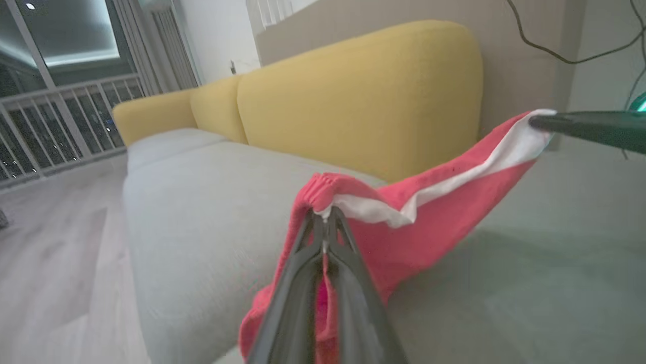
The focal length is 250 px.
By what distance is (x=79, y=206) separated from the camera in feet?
5.967

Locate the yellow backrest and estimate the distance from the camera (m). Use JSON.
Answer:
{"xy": [364, 96], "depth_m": 0.628}

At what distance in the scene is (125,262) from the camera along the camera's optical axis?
1041mm

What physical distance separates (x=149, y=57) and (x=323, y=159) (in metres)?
2.999

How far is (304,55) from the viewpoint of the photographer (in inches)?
34.42

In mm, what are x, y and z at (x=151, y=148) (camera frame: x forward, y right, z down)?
(1529, -1055, -164)

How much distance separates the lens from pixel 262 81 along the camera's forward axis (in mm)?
1076

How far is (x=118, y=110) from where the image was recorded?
2.063 metres

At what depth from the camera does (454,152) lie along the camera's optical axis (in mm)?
633

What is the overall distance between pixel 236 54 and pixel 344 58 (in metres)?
1.538

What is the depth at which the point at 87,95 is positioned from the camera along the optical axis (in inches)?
103.91

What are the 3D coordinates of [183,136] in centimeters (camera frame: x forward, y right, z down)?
(171.1, -94.6, -26.3)

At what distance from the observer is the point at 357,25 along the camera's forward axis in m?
0.945

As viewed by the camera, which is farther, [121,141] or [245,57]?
[121,141]

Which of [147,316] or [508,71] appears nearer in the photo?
[147,316]

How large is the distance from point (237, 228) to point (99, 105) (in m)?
3.376

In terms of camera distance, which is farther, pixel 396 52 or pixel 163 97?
pixel 163 97

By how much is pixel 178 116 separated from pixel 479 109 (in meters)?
2.353
